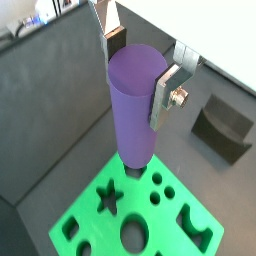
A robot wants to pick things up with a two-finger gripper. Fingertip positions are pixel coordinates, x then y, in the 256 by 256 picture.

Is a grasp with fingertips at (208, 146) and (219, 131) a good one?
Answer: Yes

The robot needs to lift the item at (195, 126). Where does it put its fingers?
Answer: [[232, 135], [244, 167]]

